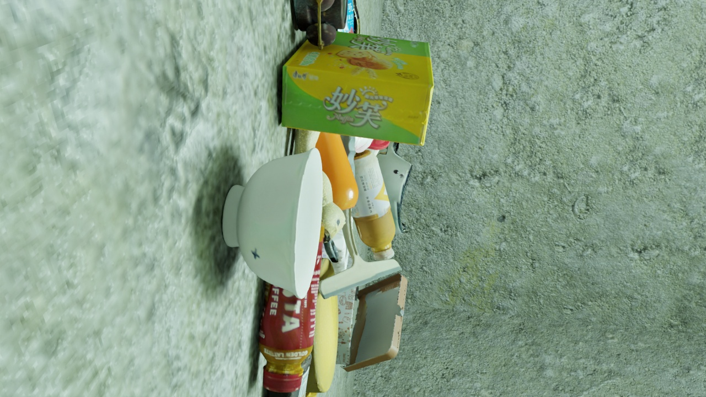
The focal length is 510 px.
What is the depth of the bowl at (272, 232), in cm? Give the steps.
Edge pixels: (310, 149), (301, 298)
Actual span ≈ 11.8 cm
Span in pixels = sqrt((310 - 301)^2 + (298 - 149)^2) = 149 px
Distance = focal length * actual span / span in pixels = 510 * 11.8 / 149 = 40.4 cm
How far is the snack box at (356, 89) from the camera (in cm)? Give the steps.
Edge pixels: (282, 89), (433, 89)
Actual span ≈ 18.1 cm
Span in pixels = 433 - 282 = 151 px
Distance = focal length * actual span / span in pixels = 510 * 18.1 / 151 = 61.1 cm
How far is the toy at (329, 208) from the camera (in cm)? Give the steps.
Edge pixels: (300, 129), (332, 239)
Actual span ≈ 13.5 cm
Span in pixels = sqrt((332 - 300)^2 + (239 - 129)^2) = 115 px
Distance = focal length * actual span / span in pixels = 510 * 13.5 / 115 = 59.9 cm
